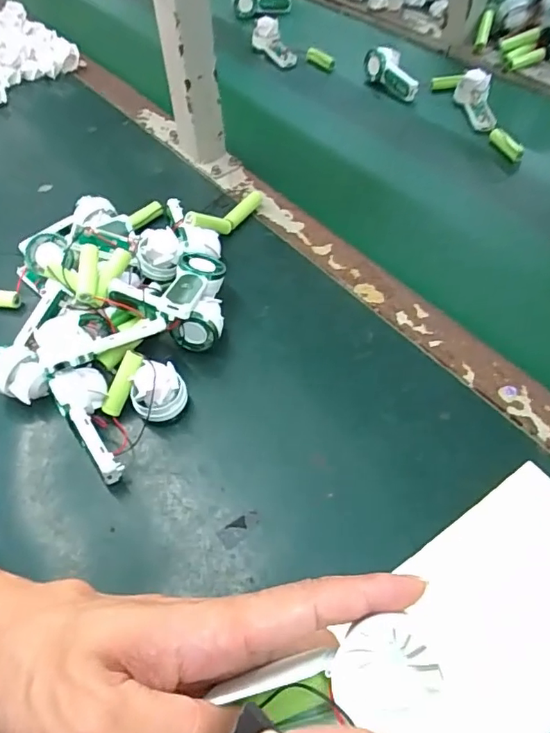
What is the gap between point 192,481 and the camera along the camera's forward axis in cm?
37.6

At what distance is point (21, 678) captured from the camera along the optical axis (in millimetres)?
186

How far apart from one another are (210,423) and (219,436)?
0.045 feet

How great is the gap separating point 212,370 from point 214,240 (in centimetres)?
13.9

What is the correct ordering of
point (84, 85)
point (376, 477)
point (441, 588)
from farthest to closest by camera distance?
1. point (84, 85)
2. point (376, 477)
3. point (441, 588)

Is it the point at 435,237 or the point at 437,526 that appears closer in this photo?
the point at 437,526

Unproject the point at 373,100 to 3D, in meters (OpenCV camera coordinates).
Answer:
(0.132, -0.357, 0.711)

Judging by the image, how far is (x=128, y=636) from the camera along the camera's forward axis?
0.190m

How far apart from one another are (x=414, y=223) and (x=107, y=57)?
813 millimetres

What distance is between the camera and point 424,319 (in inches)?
18.02

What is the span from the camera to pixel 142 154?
2.142 ft

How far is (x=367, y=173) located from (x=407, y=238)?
0.320ft

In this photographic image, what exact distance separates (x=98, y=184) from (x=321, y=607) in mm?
570

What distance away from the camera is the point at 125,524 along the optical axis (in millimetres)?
360

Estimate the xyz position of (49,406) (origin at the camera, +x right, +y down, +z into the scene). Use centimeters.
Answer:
(-17.7, 3.1, 41.6)

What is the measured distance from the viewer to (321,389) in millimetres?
416

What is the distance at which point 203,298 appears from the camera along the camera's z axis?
0.437 m

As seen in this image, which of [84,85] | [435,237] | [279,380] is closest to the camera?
[279,380]

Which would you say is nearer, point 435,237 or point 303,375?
point 303,375

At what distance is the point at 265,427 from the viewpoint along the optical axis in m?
0.399

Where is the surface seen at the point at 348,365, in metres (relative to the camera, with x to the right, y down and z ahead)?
(0.060, -0.001, 0.427)

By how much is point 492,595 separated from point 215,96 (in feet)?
1.826

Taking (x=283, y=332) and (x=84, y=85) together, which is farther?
(x=84, y=85)
